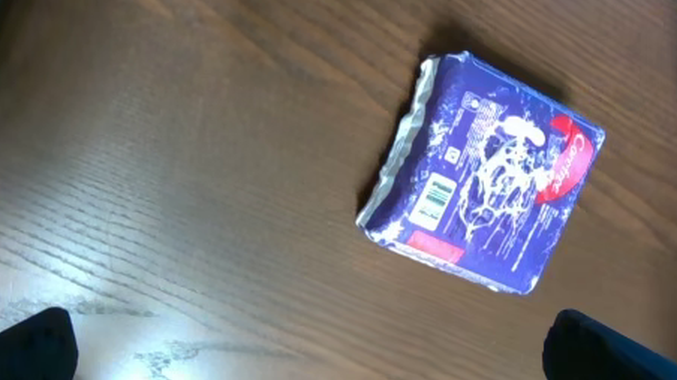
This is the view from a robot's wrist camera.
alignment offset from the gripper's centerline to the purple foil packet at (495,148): right: 116 millimeters and down: 50 millimeters
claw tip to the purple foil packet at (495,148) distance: 240 millimeters
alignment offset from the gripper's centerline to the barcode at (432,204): right: 76 millimeters and down: 79 millimeters
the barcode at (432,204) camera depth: 296 millimeters
